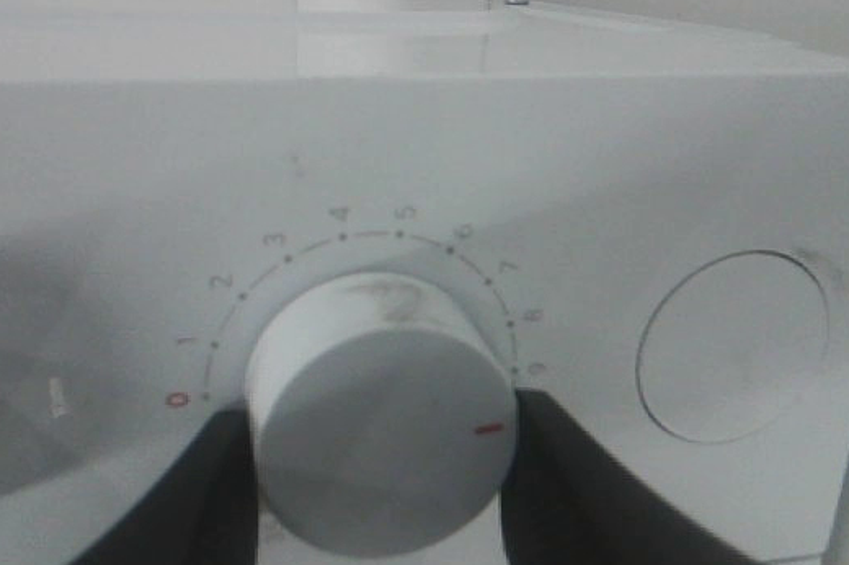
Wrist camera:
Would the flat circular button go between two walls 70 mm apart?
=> yep
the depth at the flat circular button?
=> Its depth is about 134 mm.
